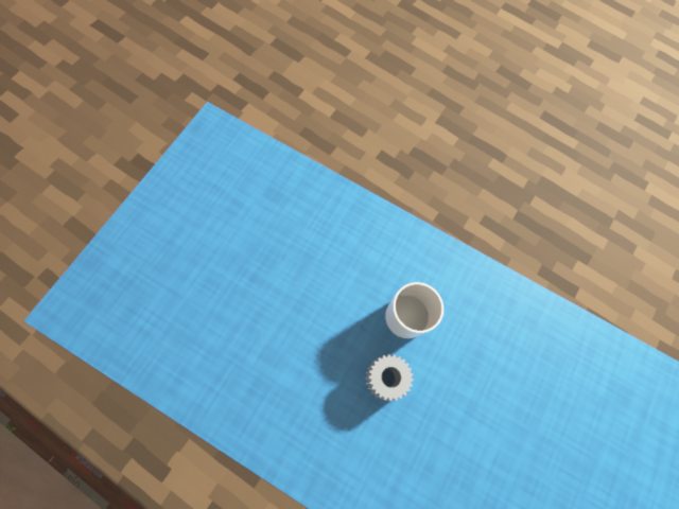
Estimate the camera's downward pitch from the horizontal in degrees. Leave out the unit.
72
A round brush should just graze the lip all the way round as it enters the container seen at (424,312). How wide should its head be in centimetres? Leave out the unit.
2.8
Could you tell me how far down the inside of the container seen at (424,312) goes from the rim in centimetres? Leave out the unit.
3.1
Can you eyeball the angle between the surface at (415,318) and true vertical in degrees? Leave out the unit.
90
